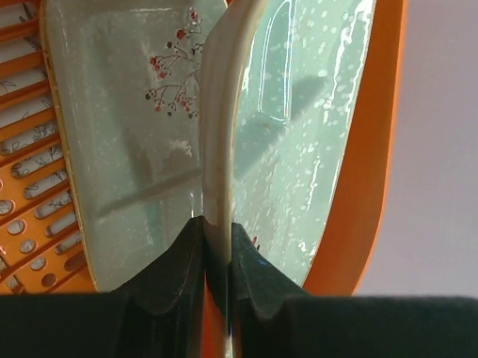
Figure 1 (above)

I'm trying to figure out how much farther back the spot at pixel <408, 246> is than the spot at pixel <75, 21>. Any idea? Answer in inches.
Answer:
6.5
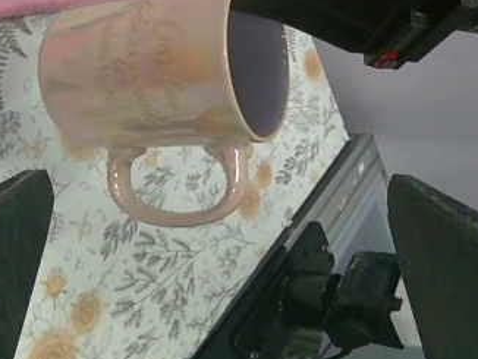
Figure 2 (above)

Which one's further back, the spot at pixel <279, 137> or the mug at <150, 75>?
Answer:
spot at pixel <279, 137>
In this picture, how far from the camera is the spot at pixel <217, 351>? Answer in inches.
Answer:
22.6
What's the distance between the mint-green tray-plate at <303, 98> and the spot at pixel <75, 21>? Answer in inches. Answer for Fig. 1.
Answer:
5.0
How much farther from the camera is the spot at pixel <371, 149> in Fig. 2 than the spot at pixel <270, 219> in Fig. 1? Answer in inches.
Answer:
24.6
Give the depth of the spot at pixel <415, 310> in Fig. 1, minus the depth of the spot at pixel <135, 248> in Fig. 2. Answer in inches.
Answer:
-18.3
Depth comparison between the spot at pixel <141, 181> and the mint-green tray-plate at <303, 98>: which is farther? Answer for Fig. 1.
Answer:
spot at pixel <141, 181>
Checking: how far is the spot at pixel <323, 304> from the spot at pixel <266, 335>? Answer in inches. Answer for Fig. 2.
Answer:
2.7
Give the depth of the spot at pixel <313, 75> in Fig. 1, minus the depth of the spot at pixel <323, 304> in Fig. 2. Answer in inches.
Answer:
-16.4
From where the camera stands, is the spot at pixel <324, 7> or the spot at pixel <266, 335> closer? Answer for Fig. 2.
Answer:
spot at pixel <324, 7>
